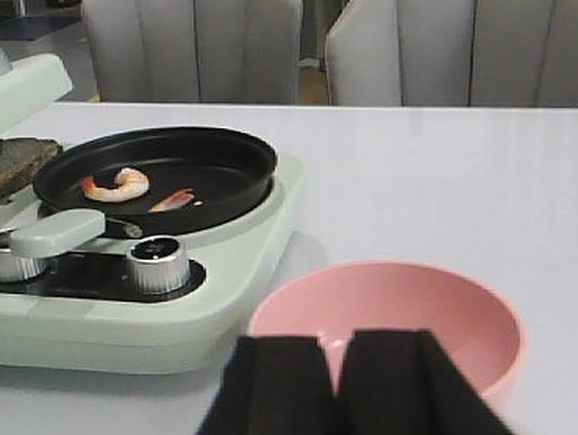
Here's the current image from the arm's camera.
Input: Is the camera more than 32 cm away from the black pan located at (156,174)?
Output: Yes.
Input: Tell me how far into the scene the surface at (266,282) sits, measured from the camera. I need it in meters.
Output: 0.459
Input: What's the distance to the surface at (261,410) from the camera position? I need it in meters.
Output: 0.094
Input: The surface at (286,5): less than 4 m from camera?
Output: Yes.
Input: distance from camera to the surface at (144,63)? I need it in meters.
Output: 1.793
